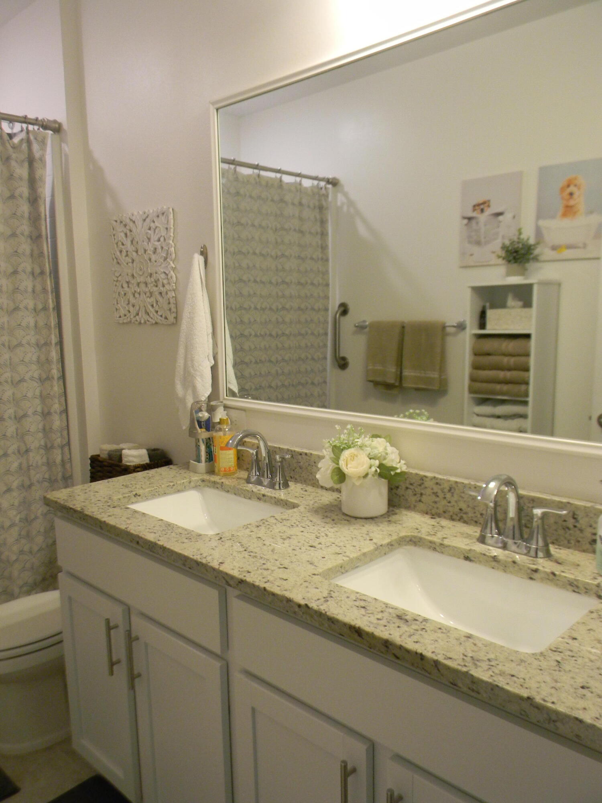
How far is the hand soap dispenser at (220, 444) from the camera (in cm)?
201.8
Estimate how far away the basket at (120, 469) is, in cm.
241.9
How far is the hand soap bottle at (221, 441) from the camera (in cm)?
201.8
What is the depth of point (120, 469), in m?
2.36
